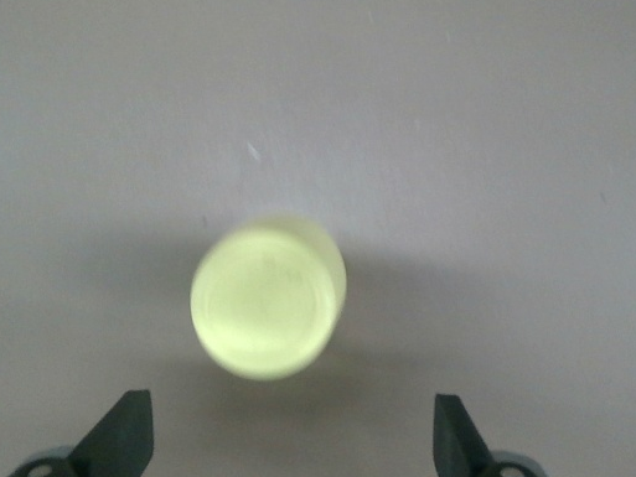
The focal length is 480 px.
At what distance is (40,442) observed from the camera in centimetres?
26.6

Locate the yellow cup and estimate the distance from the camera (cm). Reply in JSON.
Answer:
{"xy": [267, 296], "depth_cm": 18.2}

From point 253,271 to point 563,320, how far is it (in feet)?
0.614

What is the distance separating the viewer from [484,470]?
111mm

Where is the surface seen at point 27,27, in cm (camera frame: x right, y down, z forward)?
(-15.9, -11.6, 26.3)

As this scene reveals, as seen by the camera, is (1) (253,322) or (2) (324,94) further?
(2) (324,94)

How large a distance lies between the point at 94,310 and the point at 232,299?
0.406 feet

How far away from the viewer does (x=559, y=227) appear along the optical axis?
266mm

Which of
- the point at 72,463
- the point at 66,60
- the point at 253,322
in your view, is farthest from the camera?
the point at 66,60

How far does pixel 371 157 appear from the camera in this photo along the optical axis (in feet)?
0.870

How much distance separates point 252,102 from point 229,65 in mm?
24

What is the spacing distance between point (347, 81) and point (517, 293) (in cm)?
15.2

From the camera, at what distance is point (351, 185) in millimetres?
265

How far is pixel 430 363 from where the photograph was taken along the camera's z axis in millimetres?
267

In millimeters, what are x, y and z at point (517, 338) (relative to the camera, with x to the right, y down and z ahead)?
(112, 56, 267)

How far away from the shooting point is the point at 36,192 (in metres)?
0.264

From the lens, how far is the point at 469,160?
10.46 inches

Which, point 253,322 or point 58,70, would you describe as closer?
point 253,322
